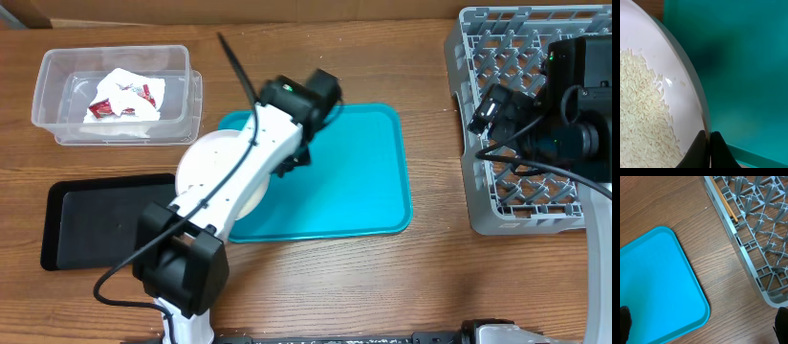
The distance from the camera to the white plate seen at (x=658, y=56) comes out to 12.5cm.
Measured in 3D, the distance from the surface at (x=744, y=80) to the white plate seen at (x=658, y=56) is 13.0cm.
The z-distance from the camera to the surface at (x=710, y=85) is 23.1cm.
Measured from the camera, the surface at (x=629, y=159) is 15.9cm away.
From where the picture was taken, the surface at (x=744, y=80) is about 21.2cm away.
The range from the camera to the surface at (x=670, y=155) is 13.6cm.
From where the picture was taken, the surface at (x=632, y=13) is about 13.0cm away.
